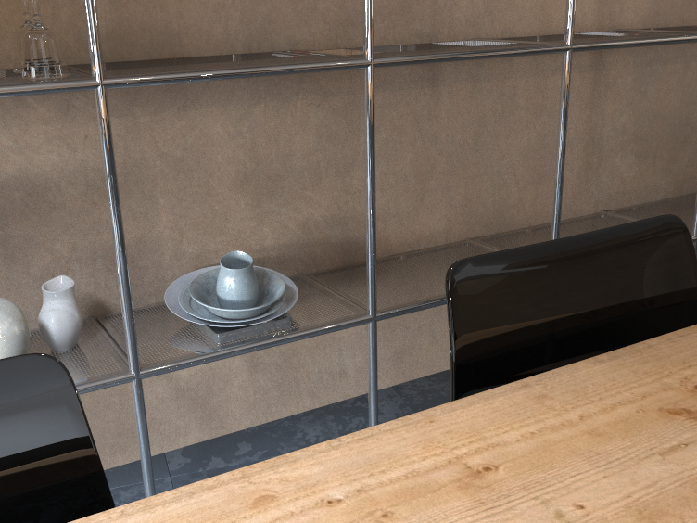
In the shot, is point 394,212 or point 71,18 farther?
point 394,212

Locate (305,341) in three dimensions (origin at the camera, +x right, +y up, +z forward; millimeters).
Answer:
(-120, -224, 2281)

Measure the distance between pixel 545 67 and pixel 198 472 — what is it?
1.52 metres

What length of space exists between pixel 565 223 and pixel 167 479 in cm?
145

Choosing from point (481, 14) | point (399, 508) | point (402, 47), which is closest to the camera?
point (399, 508)

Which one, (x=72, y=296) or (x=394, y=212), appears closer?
(x=72, y=296)

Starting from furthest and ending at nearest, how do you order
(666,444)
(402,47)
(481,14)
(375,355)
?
(481,14)
(402,47)
(375,355)
(666,444)

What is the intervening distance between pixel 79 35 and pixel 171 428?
997 mm

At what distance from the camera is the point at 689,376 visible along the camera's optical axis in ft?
2.97

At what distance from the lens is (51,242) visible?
6.10ft

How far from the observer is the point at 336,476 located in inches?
28.8

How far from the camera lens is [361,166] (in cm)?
223

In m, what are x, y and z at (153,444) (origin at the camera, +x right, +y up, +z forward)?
(-0.51, -0.48, 2.12)

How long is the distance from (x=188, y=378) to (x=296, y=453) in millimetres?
1411

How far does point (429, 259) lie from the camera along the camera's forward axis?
2.30 meters

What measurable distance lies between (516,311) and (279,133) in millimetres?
1178

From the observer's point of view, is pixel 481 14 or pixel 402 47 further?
pixel 481 14

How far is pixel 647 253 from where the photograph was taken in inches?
45.2

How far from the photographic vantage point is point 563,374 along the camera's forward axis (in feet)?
3.01

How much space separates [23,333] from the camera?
157cm

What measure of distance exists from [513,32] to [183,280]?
118 centimetres

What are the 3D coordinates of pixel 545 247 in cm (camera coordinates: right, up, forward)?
(26, 2, 107)

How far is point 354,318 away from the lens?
1886 mm
